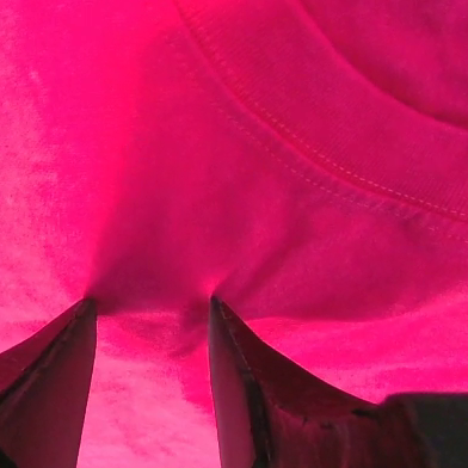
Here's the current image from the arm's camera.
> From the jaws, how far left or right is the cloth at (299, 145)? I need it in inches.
1.5 inches to the right or so.
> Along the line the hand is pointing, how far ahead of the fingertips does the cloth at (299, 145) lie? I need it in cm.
Approximately 1.1 centimetres.
